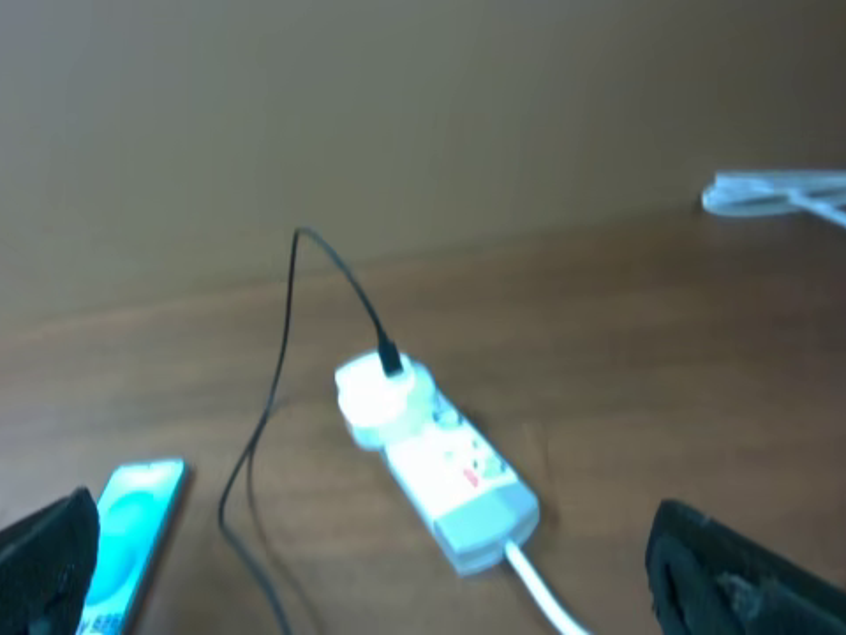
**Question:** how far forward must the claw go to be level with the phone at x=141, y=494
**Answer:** Around 0.273 m

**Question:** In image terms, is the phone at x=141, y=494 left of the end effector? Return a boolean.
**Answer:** True

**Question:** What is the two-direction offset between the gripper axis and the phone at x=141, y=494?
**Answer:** Left 0.182 m; down 0.240 m

